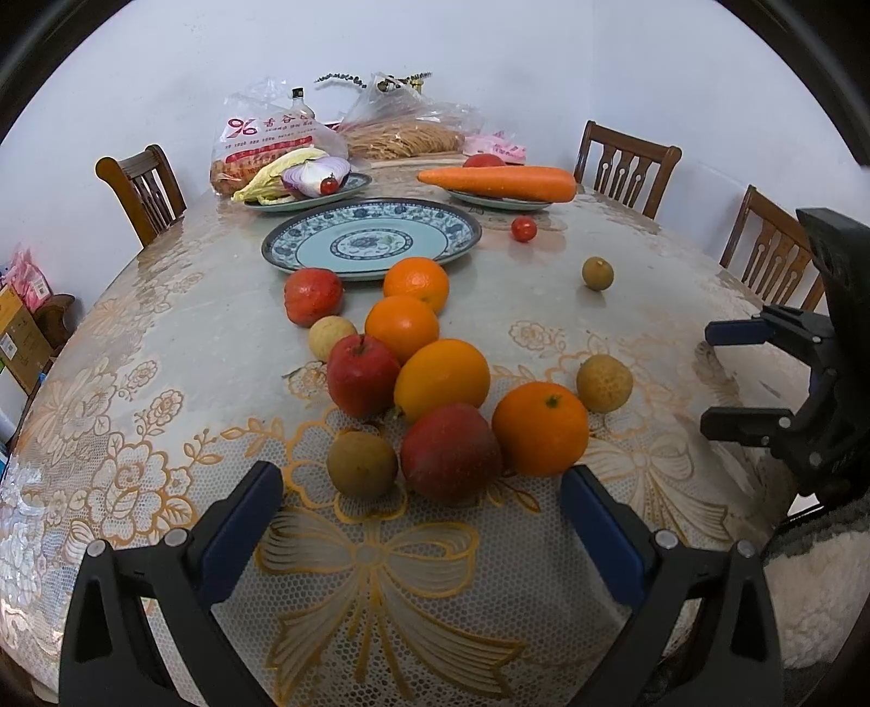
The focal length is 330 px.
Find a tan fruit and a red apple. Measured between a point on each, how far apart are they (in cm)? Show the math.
Tan fruit: at (605, 381), depth ≈ 12.3 cm
Red apple: at (364, 369), depth ≈ 12.0 cm
Gap in the image plane ≈ 9.7 cm
Depth gap = 12.3 - 12.0 = 0.3 cm
Straight-line distance = sqrt(gap in the image plane^2 + depth gap^2) = sqrt(9.7^2 + 0.3^2) = 9.7 cm
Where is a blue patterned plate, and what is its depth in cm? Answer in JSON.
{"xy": [348, 192], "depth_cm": 34.3}
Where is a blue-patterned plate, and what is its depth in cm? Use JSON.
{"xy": [358, 239], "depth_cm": 26.1}
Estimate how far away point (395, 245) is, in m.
0.253
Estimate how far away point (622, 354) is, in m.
0.169
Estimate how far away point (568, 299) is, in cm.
20.9
